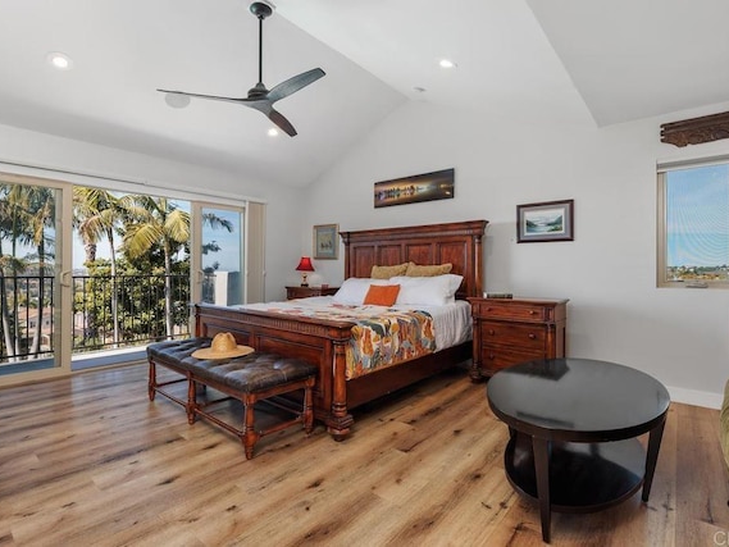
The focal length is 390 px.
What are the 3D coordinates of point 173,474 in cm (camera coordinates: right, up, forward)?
(-103, -109, 212)

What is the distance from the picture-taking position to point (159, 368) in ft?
14.3

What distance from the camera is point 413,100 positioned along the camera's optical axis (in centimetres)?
494

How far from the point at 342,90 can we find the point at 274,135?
988 millimetres

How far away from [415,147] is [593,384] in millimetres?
3685

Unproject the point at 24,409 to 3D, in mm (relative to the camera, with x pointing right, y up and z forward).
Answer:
(-2670, -1069, 3102)

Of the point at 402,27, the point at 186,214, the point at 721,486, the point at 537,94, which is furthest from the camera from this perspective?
the point at 186,214

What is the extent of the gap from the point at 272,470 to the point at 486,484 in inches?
45.4

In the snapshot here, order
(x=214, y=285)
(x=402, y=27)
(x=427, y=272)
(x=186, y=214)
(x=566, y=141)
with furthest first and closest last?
(x=186, y=214)
(x=214, y=285)
(x=427, y=272)
(x=566, y=141)
(x=402, y=27)

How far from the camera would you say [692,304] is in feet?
10.3

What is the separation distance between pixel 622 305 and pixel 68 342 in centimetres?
546

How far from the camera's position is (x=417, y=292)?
400cm

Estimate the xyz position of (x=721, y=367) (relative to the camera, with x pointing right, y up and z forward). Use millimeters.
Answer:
(2831, -739, 3028)

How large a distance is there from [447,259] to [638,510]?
297 centimetres

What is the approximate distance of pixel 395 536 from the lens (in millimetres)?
1635

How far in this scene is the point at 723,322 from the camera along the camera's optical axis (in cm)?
302

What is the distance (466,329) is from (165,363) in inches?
108

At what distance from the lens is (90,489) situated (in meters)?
1.99

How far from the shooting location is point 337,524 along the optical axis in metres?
1.71

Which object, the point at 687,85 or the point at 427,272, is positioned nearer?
the point at 687,85

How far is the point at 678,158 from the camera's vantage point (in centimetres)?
319

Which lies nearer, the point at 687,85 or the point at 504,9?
the point at 504,9

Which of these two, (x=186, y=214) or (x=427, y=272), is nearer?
(x=427, y=272)
